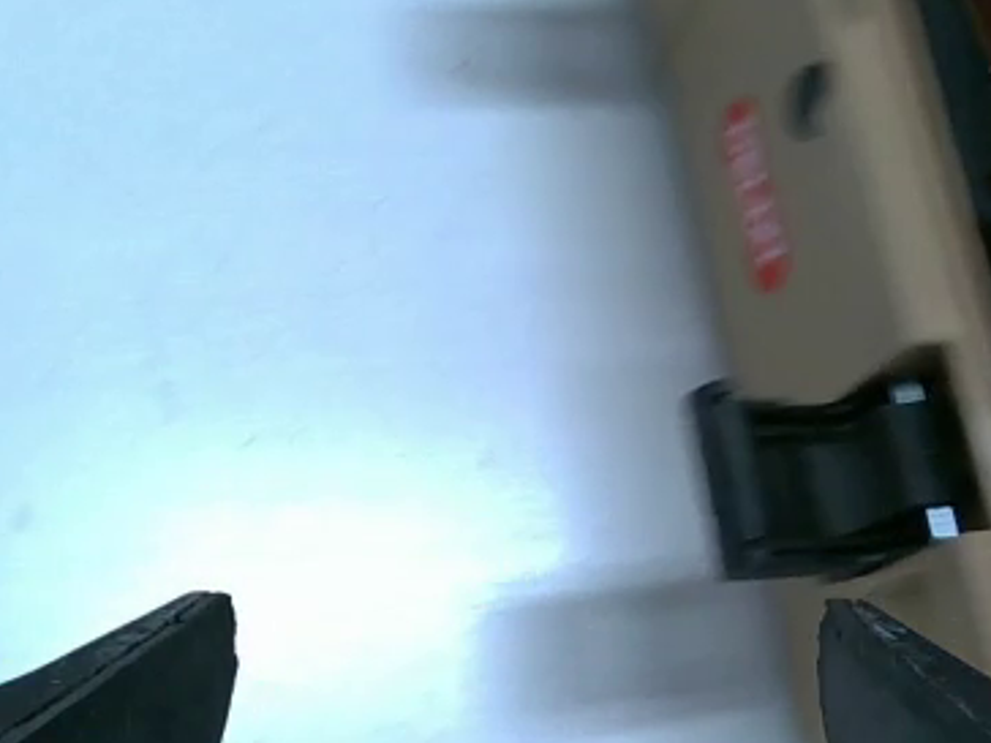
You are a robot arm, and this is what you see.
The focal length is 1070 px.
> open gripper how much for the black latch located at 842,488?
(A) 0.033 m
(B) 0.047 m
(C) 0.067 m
C
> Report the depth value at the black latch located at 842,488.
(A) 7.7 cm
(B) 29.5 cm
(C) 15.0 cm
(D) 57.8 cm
B
